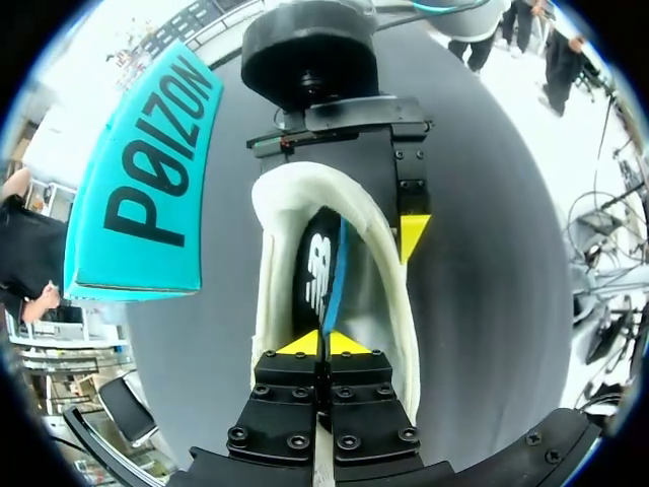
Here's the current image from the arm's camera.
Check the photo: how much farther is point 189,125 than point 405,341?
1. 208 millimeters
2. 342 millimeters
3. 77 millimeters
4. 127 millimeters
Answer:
4
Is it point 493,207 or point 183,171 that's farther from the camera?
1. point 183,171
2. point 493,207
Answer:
1
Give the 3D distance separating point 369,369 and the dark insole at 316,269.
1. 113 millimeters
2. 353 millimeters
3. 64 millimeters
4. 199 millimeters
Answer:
3
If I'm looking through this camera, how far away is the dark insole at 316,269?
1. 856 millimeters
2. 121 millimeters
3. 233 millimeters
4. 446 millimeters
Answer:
2
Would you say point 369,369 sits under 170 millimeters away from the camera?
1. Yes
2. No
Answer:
1
